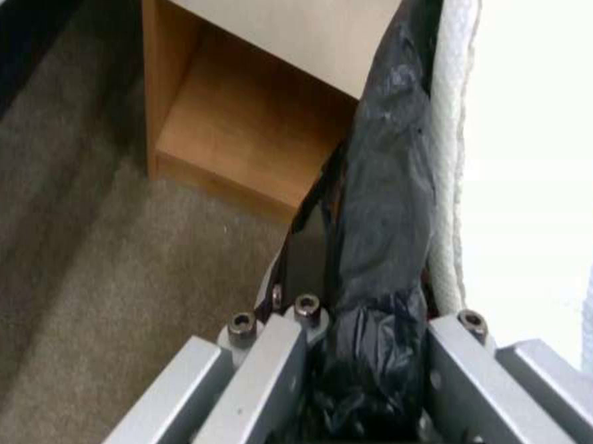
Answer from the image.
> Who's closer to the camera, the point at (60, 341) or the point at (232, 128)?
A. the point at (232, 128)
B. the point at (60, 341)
B
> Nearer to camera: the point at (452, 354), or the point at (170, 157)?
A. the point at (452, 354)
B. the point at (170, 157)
A
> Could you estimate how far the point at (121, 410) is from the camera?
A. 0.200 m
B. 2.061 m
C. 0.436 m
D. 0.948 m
C
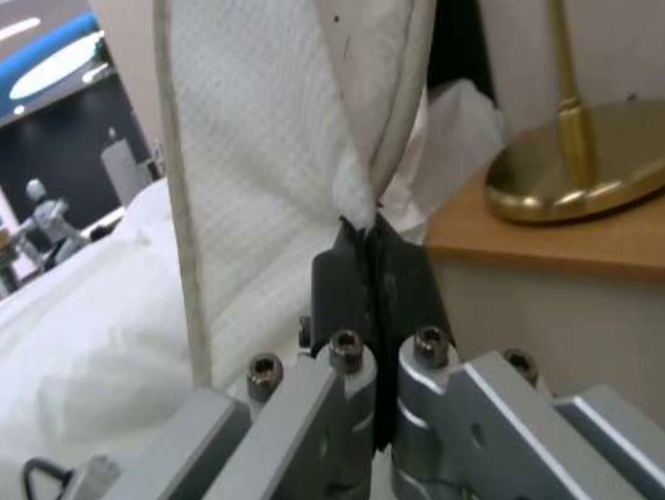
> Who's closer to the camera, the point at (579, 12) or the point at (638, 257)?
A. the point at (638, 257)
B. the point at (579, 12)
A
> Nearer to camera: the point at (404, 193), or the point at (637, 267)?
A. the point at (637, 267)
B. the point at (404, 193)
A
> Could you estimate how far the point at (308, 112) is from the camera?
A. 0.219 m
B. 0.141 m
B
